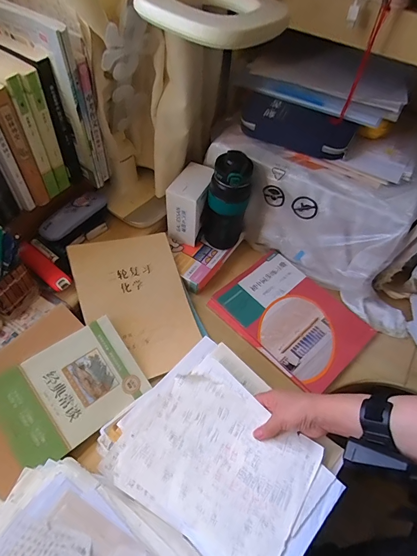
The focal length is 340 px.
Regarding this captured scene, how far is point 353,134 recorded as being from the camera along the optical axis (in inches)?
25.91

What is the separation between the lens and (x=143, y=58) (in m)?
0.60

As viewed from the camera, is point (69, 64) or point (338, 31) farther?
point (338, 31)

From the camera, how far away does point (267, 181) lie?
2.254 ft

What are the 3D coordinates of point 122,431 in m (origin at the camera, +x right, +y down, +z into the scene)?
(-0.132, 0.236, 0.526)

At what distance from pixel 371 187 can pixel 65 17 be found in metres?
0.59

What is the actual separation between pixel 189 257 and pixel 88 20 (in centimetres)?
45.7

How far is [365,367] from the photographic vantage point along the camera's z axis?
70.0 centimetres

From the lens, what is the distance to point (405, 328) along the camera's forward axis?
2.452ft

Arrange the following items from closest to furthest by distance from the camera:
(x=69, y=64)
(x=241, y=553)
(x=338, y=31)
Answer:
(x=241, y=553) → (x=69, y=64) → (x=338, y=31)

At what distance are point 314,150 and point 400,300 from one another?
39.3 centimetres

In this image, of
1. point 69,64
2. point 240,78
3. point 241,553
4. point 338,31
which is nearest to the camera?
point 241,553

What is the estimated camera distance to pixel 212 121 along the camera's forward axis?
79.9 cm

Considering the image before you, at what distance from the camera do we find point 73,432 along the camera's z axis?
0.56 m

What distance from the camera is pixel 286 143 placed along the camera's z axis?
0.69 metres

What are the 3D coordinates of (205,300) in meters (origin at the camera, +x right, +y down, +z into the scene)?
(-0.006, 0.051, 0.763)

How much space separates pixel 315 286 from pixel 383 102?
0.39m

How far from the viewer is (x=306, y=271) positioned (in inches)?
31.79

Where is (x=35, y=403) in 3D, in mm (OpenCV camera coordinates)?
(-282, 204, 556)

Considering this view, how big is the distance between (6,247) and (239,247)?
1.657ft

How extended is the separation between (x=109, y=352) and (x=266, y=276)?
0.39m

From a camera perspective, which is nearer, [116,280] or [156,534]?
[156,534]
